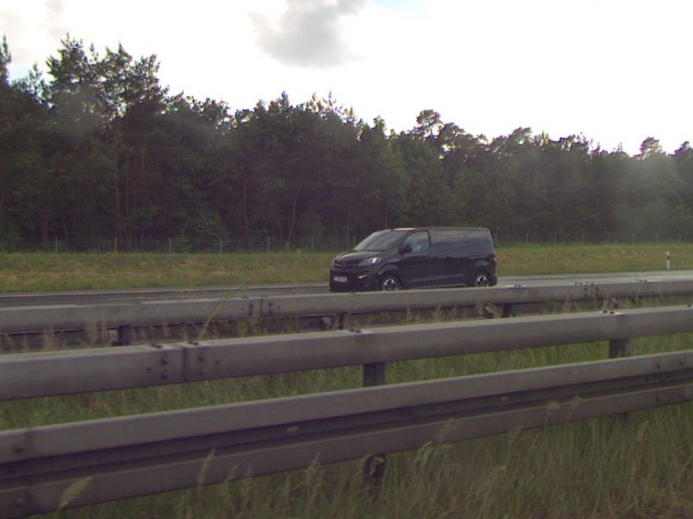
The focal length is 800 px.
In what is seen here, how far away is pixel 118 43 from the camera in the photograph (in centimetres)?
5113

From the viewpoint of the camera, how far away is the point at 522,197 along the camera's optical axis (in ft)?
229

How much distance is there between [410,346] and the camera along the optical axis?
4.26 m

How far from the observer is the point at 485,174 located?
72.6 m

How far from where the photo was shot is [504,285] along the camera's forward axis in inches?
314

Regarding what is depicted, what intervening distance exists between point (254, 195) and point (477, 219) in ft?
67.9

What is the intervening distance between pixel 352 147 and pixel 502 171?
1805 cm

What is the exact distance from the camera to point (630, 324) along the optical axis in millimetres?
5270

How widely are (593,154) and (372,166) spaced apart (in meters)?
30.2

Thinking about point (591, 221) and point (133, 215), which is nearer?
point (133, 215)

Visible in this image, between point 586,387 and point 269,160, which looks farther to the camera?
point 269,160

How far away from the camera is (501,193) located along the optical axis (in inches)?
2664

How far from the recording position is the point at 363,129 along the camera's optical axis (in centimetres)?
6142

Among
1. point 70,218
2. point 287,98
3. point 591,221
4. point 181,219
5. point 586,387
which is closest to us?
point 586,387

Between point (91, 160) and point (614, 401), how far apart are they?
44399 mm

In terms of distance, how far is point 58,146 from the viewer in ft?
165

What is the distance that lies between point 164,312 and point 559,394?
9.49 ft

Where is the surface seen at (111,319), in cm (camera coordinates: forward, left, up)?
(560, 167, -41)

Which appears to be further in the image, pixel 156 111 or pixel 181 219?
pixel 181 219

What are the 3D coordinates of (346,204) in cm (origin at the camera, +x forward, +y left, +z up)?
(6153, 16, 408)

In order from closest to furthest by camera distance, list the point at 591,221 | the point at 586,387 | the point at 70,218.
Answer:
the point at 586,387
the point at 70,218
the point at 591,221

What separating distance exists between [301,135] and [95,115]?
572 inches

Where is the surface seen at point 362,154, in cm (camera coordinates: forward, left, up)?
(5900, -108, 739)
